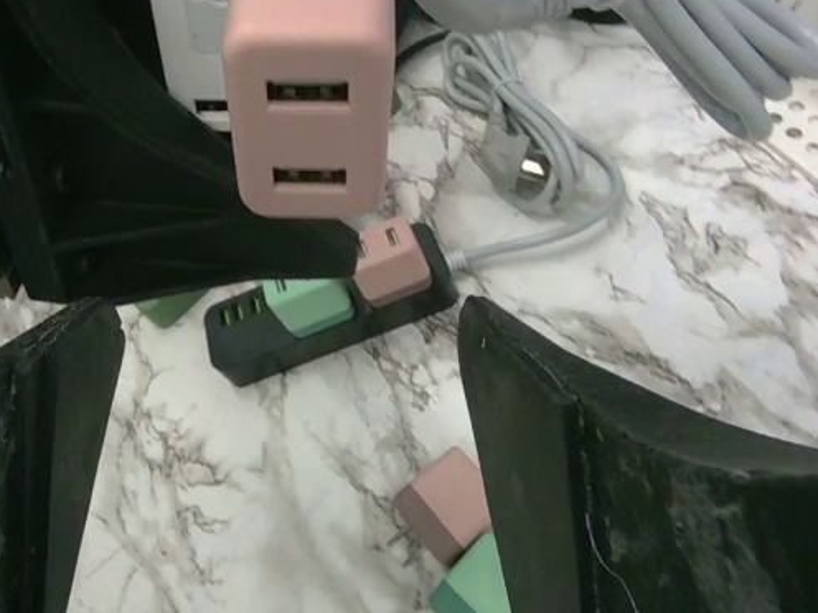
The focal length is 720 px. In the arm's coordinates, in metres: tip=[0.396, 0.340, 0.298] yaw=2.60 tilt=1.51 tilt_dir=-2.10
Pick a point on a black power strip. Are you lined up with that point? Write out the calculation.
Black power strip: at (256, 350)
Going straight down, the gripper lands at: (466, 558)
Offset right in the picture ≈ -0.111 m
Offset up in the picture ≈ 0.127 m
Picture right, in the arm's axes = (cos(yaw), sin(yaw)) = (cos(2.60), sin(2.60)) = (-0.857, 0.516)
Picture up, in the arm's axes = (-sin(yaw), cos(yaw)) = (-0.516, -0.857)
Move = offset right * picture right + offset up * picture up = -0.111 * (-0.857, 0.516) + 0.127 * (-0.516, -0.857) = (0.030, -0.166) m
Goal = tip + move = (0.396, 0.340) + (0.030, -0.166) = (0.426, 0.174) m
Length of the move = sqrt(0.030^2 + (-0.166)^2) = 0.169 m
Lined up (within 0.02 m)? 0.169 >= 0.02, so no
